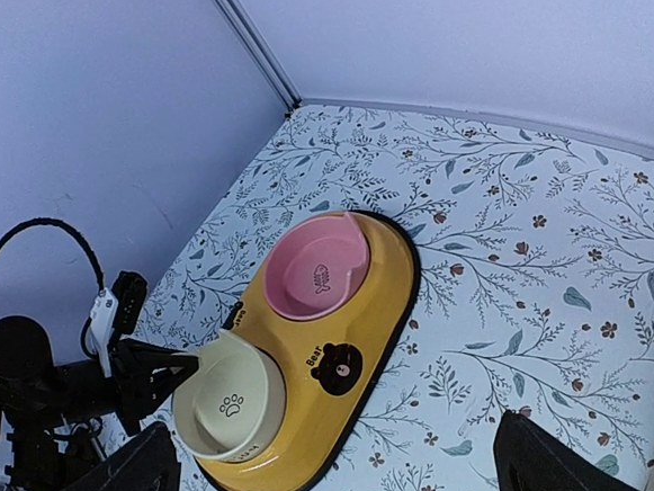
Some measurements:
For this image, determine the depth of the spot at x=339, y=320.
Around 367 mm.
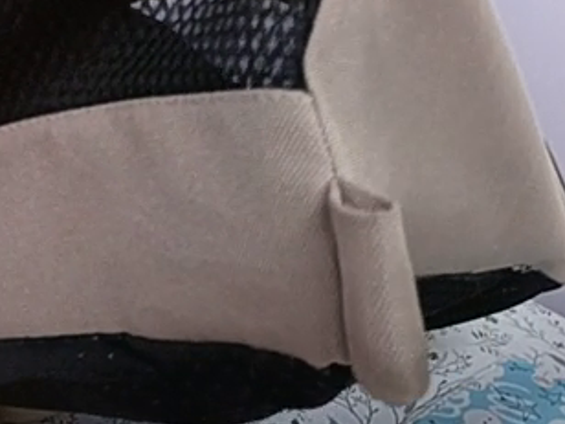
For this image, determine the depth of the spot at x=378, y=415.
Around 450 mm.
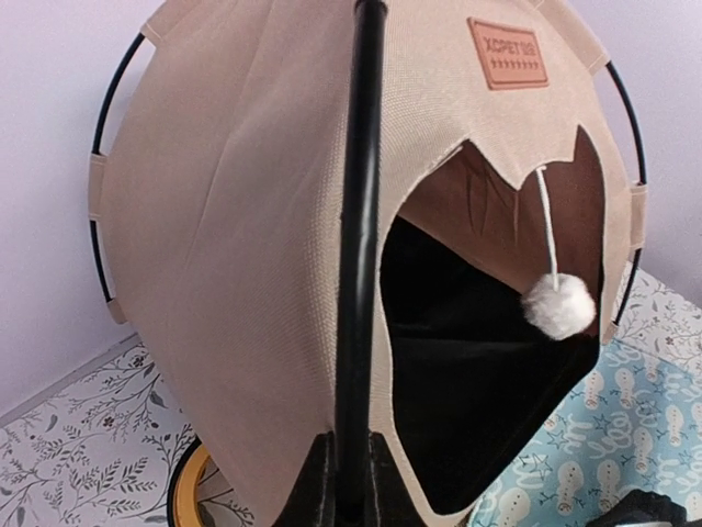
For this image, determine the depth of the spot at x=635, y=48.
Around 435 mm.
